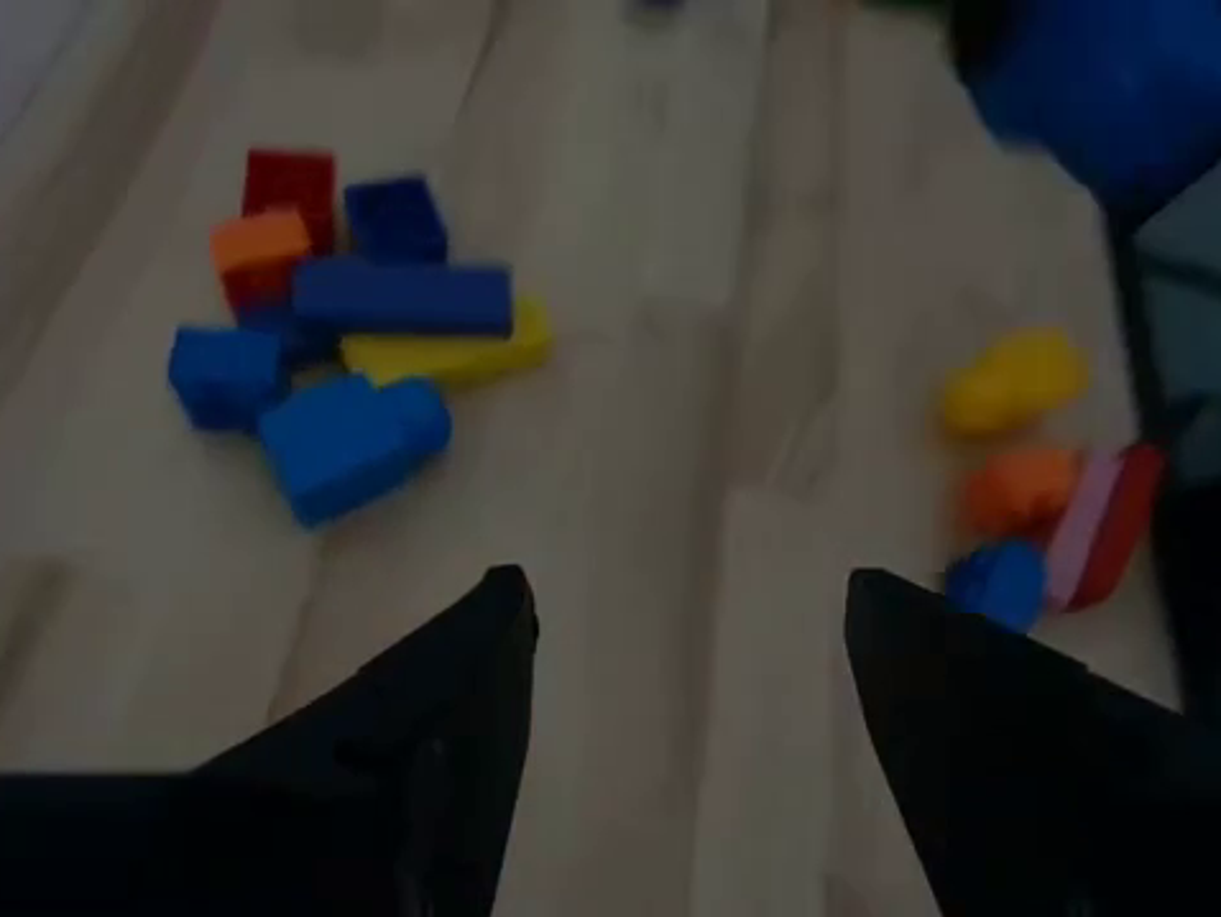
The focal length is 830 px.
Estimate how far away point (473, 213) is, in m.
0.353
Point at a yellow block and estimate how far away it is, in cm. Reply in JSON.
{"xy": [461, 361], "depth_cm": 30.4}
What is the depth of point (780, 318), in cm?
36.8
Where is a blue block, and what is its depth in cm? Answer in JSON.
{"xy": [353, 295], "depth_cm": 29.1}
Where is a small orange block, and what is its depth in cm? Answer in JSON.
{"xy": [256, 243], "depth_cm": 28.7}
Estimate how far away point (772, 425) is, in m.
0.344
